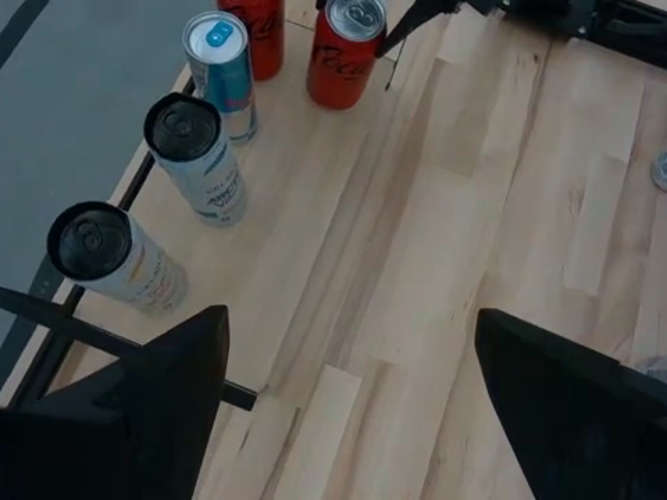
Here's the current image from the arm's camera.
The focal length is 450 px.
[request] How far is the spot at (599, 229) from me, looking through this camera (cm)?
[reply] 55.4 centimeters from the camera.
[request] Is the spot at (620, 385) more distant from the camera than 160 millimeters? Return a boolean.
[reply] false
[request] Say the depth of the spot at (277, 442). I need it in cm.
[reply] 44.9 centimeters or so.
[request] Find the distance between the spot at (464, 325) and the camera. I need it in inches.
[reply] The spot at (464, 325) sits about 19.8 inches away.
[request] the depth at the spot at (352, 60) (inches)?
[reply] The camera is 16.6 inches from the spot at (352, 60).
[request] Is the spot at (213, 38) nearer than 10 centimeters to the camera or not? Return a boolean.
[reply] false
